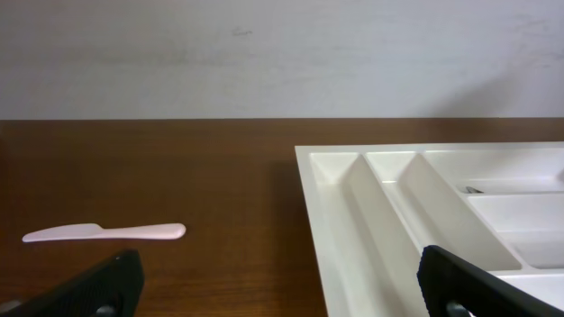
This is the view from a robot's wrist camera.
Given the spot at pixel (328, 192) and the spot at pixel (469, 35), return the one closer to the camera.
A: the spot at pixel (328, 192)
B: the spot at pixel (469, 35)
A
Any idea how far the spot at pixel (526, 70) is from the spot at pixel (352, 294)?
A: 896 millimeters
B: 1296 millimeters
C: 619 millimeters
D: 428 millimeters
C
dist the spot at pixel (171, 95) to the spot at pixel (469, 35)?
A: 403 millimeters
B: 589 millimeters
C: 862 millimeters
B
Measure the straight-line distance from the spot at pixel (233, 194) to the spot at pixel (473, 209).
A: 282 millimeters
B: 513 millimeters
A
